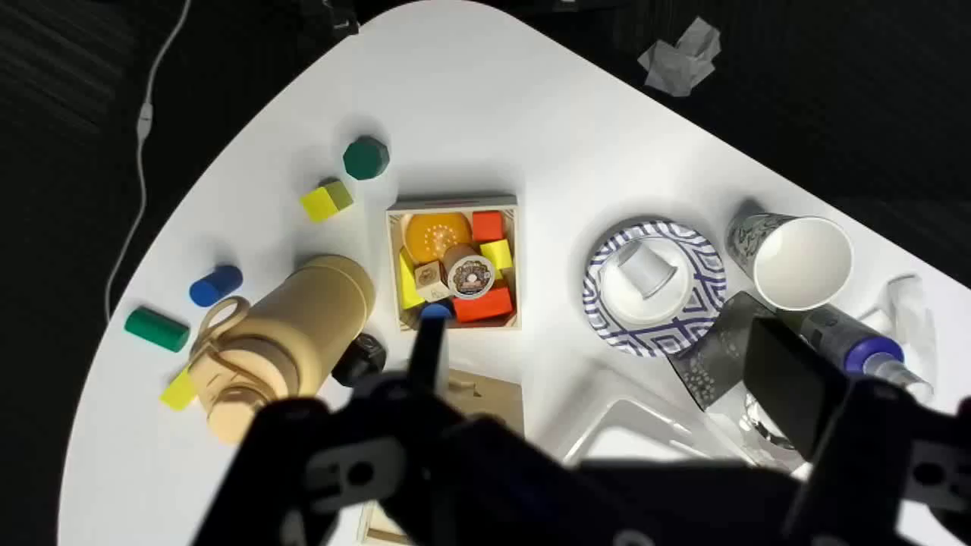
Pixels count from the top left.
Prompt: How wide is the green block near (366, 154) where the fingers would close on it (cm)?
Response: 4.1 centimeters

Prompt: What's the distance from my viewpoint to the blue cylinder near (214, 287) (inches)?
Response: 22.9 inches

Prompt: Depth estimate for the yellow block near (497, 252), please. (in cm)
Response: 58.8 centimeters

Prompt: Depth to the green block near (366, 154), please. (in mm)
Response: 553 millimeters

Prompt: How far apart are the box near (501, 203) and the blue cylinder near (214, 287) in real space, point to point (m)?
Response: 0.312 meters

